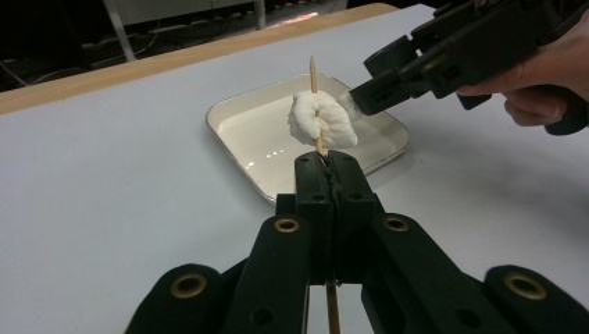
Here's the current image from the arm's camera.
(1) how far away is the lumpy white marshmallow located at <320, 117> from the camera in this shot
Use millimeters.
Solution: 102 mm
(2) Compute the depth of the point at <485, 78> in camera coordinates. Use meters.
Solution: 0.168 m
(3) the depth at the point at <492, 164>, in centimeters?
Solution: 27.0 cm
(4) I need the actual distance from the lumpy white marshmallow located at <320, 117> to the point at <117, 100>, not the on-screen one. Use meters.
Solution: 0.318 m
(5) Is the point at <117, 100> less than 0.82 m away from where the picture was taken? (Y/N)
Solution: Y
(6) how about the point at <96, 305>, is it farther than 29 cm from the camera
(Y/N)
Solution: N
